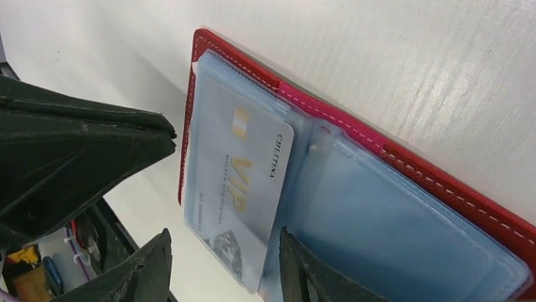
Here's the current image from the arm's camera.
From the camera's view, compared with the silver-grey VIP card, is the red card holder near column 513, row 232 right or left? Answer: Right
To get the silver-grey VIP card onto the red card holder near column 513, row 232, is the required image direction down or up? Answer: Down
Which is it for the silver-grey VIP card to reach the red card holder near column 513, row 232: farther from the camera, or closer to it? Answer: Closer
